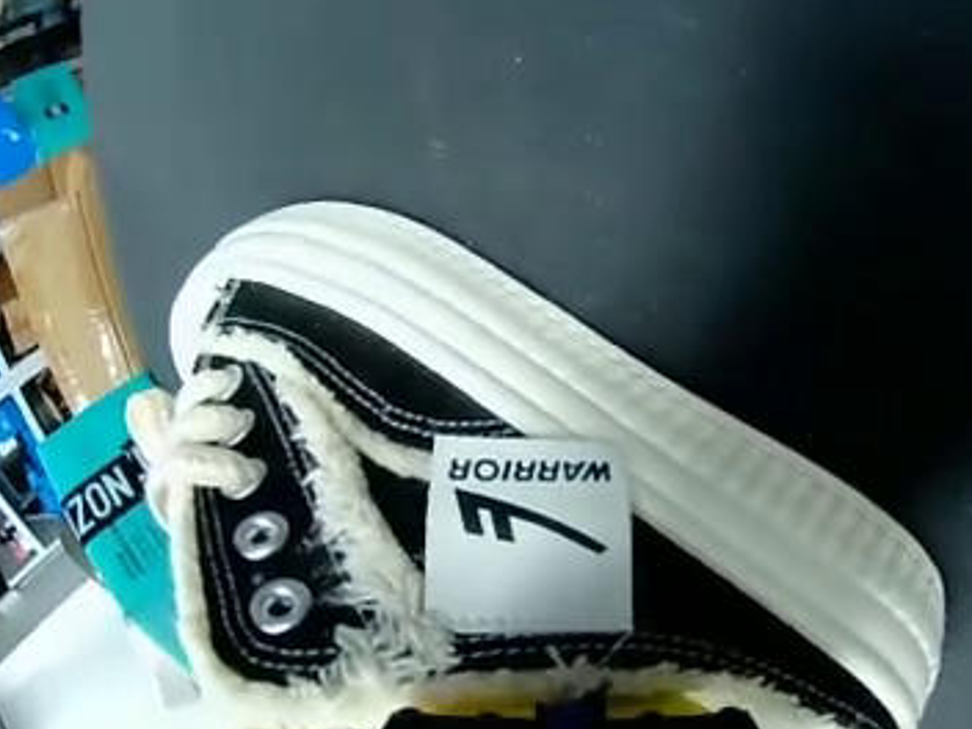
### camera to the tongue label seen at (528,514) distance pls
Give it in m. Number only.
0.100

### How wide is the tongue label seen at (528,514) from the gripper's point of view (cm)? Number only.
3.5

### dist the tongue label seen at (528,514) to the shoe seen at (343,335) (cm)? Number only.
6.3

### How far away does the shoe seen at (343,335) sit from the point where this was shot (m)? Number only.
0.126

